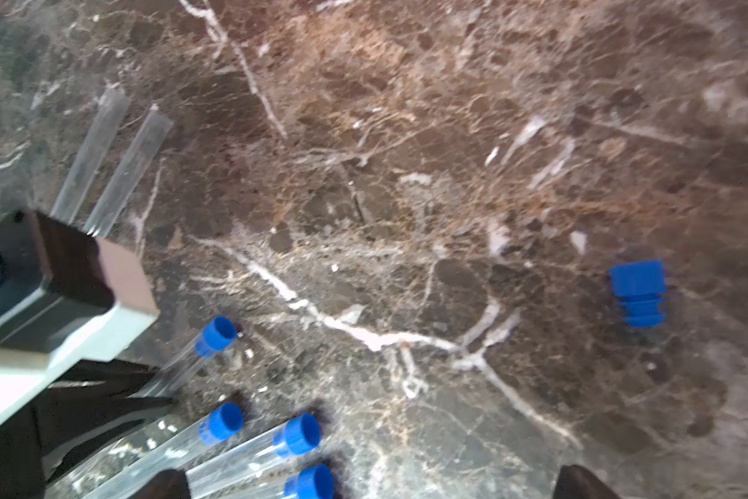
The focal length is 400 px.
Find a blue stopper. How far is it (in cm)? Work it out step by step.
Location: (309, 491)
Edges: (283, 494), (333, 482)
Size in the image = √((333 − 283)² + (494 − 482)²) = 51 px
True size ≈ 2.3 cm
Depth = focal length × true size / size in the image = 400 × 2.3 / 51 = 18.0 cm
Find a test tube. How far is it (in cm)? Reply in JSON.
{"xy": [202, 434], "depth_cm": 20.7}
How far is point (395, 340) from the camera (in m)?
0.183
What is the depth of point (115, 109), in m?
0.309
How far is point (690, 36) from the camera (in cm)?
15.0
